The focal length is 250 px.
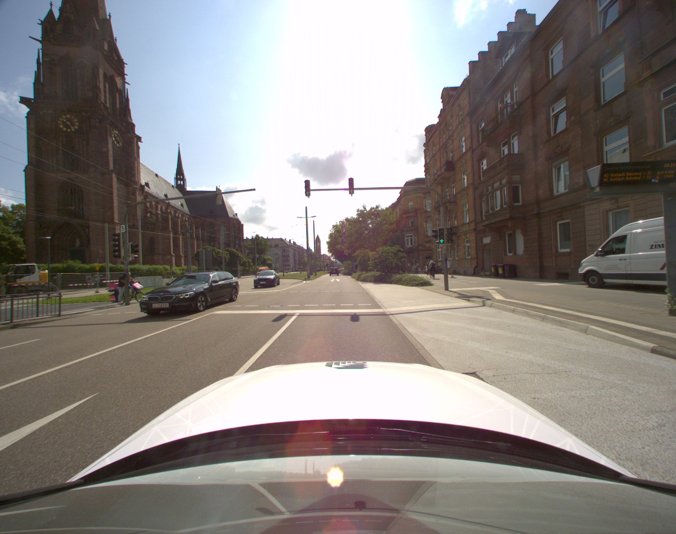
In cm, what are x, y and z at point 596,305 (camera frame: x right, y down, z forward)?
(676, 106, 674)

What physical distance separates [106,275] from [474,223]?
158ft

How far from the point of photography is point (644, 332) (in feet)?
13.7

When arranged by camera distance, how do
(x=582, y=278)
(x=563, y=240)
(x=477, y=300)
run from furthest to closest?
(x=563, y=240) → (x=582, y=278) → (x=477, y=300)

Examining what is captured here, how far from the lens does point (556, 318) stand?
538 cm

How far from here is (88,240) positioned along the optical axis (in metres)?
45.7

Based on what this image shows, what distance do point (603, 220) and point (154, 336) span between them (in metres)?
19.0

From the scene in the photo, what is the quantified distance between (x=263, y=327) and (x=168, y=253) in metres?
64.8

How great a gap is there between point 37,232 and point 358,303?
63.7m

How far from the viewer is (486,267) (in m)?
24.0

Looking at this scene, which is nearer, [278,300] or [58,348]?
[58,348]

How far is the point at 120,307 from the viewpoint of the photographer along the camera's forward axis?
12.4m

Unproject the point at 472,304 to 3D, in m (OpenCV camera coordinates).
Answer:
(4.24, 1.27, 8.29)

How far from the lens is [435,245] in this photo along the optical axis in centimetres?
3532

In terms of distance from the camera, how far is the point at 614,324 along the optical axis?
4.68m

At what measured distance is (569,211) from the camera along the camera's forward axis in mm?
14510

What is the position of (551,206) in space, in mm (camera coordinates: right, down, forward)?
(13048, -3624, 15798)

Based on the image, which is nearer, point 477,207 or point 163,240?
point 477,207

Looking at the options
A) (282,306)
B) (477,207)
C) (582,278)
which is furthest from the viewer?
(477,207)

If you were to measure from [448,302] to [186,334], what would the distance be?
817 centimetres

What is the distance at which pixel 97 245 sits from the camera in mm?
45588

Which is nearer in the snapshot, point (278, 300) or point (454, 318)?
point (454, 318)

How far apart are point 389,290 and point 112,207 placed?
57.9 m
